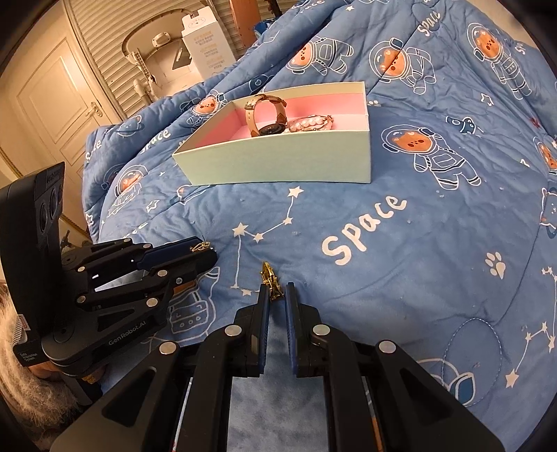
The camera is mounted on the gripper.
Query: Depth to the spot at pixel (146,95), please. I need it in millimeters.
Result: Roughly 886 millimeters.
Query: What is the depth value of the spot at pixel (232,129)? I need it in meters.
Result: It's roughly 0.289 meters from the lens.
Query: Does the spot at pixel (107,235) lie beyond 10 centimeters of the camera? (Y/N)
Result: Y
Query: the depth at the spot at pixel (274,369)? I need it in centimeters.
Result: The depth is 9.8 centimeters.
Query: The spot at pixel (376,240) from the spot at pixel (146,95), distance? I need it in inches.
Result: Just about 55.7 inches.
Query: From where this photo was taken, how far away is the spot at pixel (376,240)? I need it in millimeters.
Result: Roughly 127 millimeters from the viewpoint.
